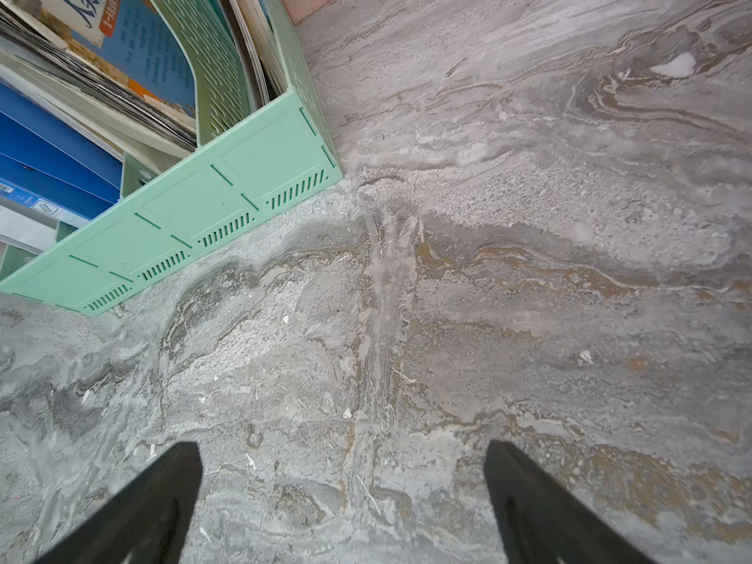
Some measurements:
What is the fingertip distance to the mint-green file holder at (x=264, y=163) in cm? About 22.0 cm.
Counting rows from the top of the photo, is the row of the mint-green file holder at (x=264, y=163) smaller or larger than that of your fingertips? Smaller.
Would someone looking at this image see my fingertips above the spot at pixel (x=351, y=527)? Yes.
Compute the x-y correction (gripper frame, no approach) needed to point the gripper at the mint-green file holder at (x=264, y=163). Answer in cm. 6.7 cm left, 5.1 cm up.
